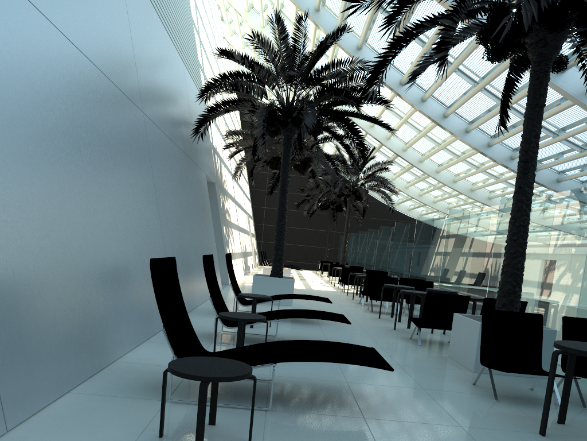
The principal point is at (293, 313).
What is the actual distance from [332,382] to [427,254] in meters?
10.4

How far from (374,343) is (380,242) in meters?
13.1

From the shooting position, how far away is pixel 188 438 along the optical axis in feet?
11.1

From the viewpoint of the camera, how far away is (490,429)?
4203 mm

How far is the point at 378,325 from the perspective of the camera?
33.1 feet

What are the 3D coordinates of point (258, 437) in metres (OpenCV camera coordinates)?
(-0.24, 0.87, 3.52)

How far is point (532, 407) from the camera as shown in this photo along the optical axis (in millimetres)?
4994

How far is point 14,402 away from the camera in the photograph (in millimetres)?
3305

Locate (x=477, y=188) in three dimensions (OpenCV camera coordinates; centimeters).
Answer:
(859, -583, 2336)

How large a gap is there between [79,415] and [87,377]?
3.11 ft

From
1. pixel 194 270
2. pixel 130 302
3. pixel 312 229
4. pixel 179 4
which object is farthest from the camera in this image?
pixel 312 229

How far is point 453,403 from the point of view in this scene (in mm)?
4880

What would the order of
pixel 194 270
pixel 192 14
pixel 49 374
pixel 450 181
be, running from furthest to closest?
1. pixel 450 181
2. pixel 192 14
3. pixel 194 270
4. pixel 49 374

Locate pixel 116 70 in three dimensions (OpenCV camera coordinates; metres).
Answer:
(-2.33, -3.21, 6.60)

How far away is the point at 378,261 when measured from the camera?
2038 cm

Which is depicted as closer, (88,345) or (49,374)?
(49,374)

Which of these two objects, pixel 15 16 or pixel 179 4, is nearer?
pixel 15 16

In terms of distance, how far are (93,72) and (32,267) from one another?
3095mm

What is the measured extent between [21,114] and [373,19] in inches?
590

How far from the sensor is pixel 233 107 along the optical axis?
12.7 metres

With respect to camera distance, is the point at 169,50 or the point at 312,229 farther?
the point at 312,229

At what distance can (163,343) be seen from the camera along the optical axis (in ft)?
20.8

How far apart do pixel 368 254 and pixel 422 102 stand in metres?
7.31
